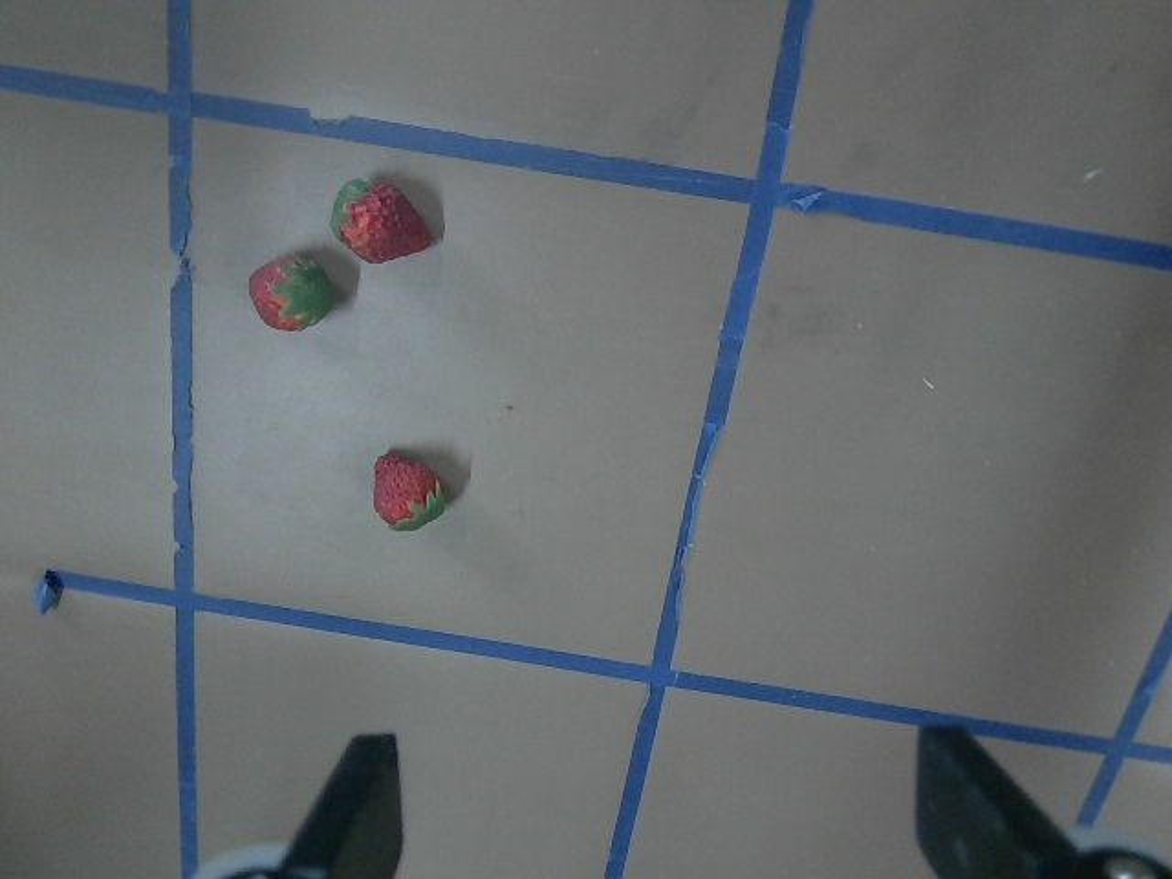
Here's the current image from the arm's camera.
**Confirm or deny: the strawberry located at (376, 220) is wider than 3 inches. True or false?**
False

